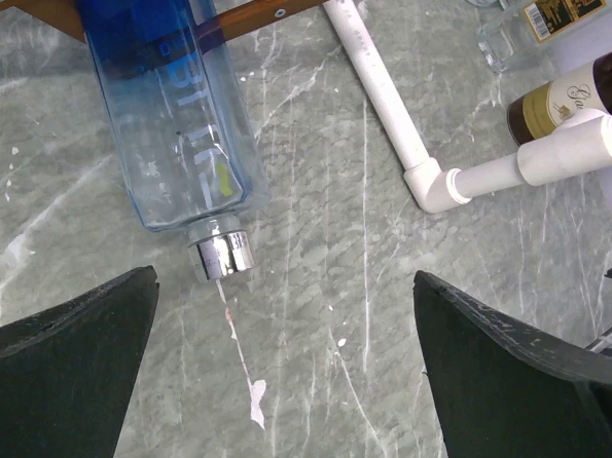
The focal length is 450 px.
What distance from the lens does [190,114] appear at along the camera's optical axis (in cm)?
22.3

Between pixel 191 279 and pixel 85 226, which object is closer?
pixel 85 226

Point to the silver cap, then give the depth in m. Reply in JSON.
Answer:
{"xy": [220, 256], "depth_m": 0.231}

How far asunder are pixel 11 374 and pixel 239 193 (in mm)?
158

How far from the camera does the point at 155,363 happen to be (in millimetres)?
281

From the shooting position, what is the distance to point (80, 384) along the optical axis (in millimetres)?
98

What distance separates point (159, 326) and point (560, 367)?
257 millimetres

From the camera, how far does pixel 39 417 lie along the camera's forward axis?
83 millimetres

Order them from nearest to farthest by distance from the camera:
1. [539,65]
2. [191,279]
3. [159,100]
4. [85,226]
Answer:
[159,100] < [85,226] < [191,279] < [539,65]

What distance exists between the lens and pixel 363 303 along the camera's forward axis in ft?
1.233

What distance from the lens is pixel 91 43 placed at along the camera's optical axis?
0.754 ft

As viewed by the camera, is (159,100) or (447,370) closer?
(447,370)

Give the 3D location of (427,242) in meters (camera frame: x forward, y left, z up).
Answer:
(0.431, -0.117, -0.013)

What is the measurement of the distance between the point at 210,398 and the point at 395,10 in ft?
1.404

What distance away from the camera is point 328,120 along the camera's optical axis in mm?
397

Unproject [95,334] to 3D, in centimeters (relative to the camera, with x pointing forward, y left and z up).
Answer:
(10.4, 5.0, -2.5)

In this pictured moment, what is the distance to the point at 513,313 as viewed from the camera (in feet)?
1.564

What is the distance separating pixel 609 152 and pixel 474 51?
0.309 m
